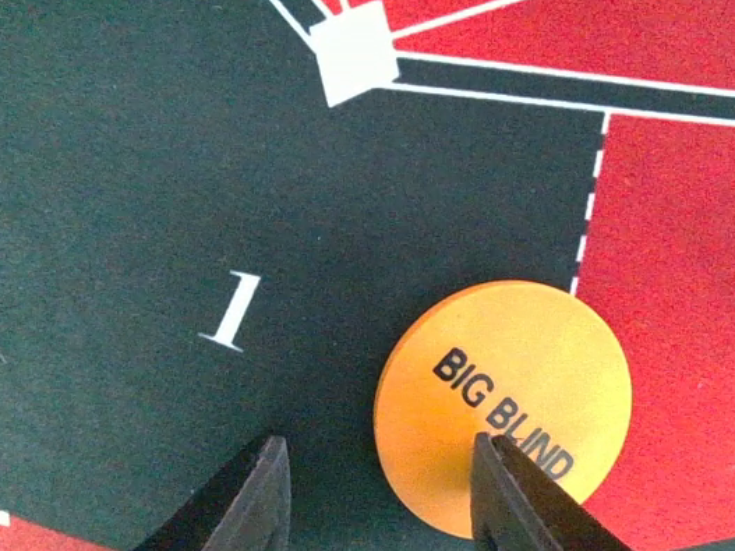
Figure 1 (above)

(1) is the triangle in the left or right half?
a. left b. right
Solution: b. right
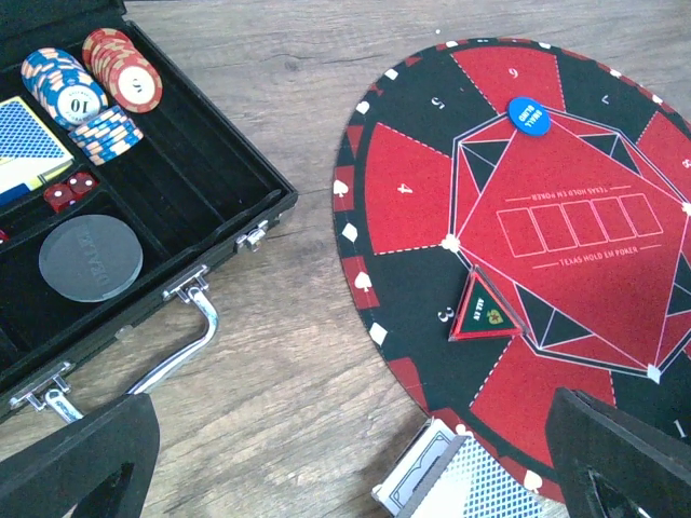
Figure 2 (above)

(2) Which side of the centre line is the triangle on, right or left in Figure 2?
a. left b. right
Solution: b. right
